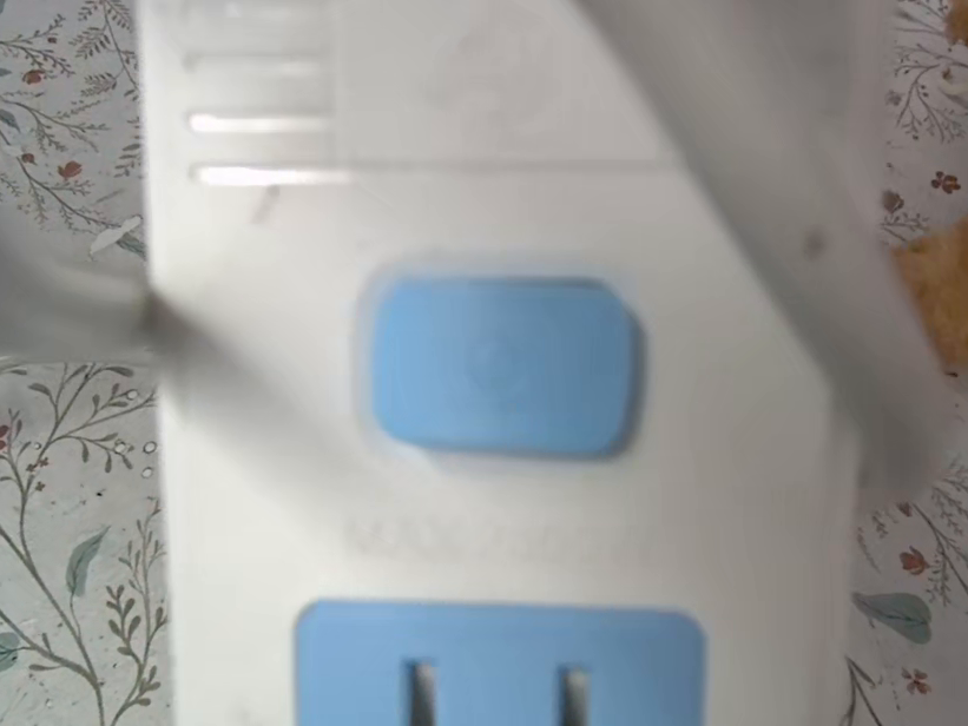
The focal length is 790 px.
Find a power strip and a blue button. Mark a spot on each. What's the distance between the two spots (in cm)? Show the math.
Power strip: at (511, 446), depth ≈ 6.3 cm
Blue button: at (502, 357), depth ≈ 6.2 cm
Offset across the image ≈ 0.7 cm
Depth offset = 6.3 - 6.2 = 0.1 cm
Distance = √(offset across the image² + depth offset²) = √(0.7² + 0.1²) = 0.7 cm
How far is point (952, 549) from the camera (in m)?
0.346
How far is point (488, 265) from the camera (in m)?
0.062
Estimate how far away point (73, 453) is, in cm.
34.7
